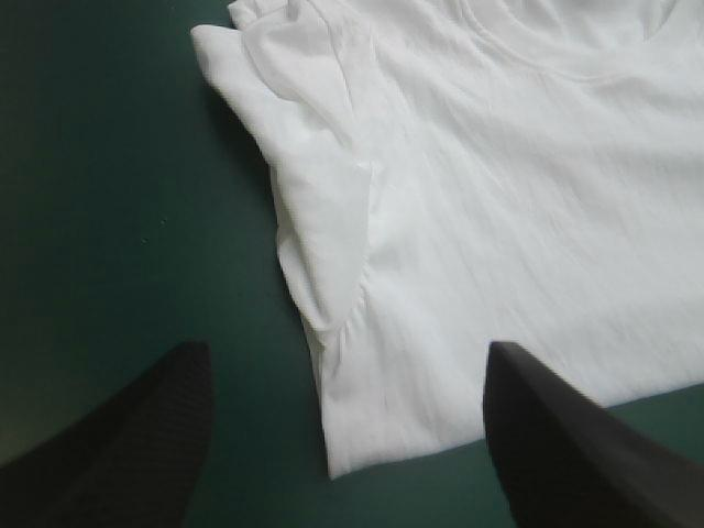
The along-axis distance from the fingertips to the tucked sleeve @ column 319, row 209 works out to 17.5 centimeters.
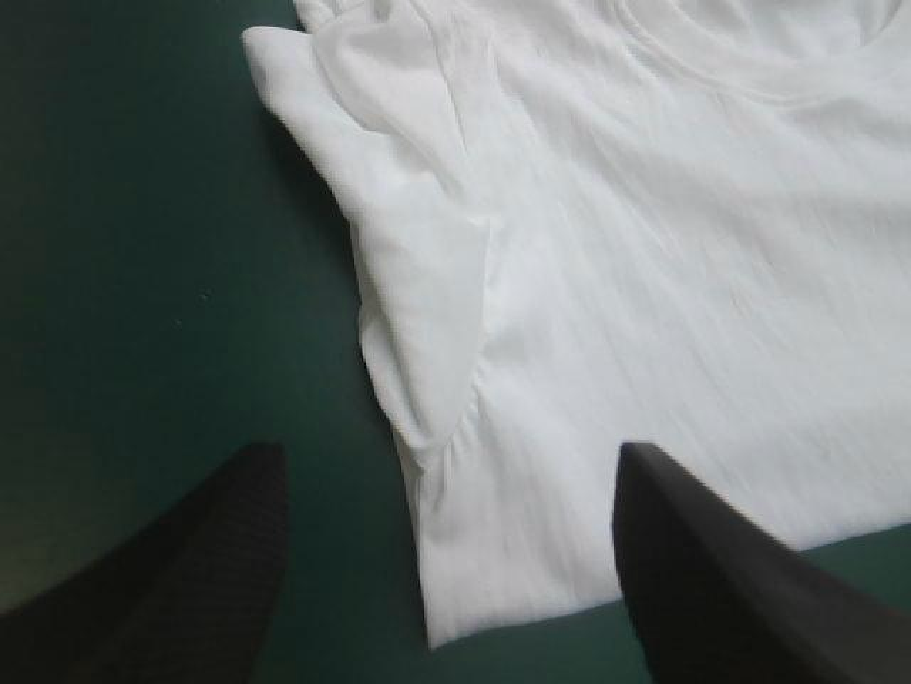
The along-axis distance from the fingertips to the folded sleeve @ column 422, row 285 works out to 16.5 centimeters.
